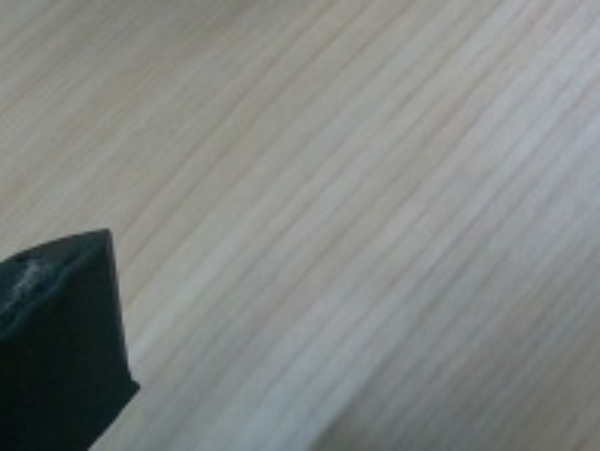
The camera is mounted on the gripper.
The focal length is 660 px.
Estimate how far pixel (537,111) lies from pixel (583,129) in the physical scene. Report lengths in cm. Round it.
1 centimetre.

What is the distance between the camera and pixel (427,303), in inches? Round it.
5 inches.

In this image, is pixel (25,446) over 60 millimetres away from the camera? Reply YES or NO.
YES.

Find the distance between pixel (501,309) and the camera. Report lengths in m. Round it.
0.11 metres.

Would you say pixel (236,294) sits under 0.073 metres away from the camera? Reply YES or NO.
NO.

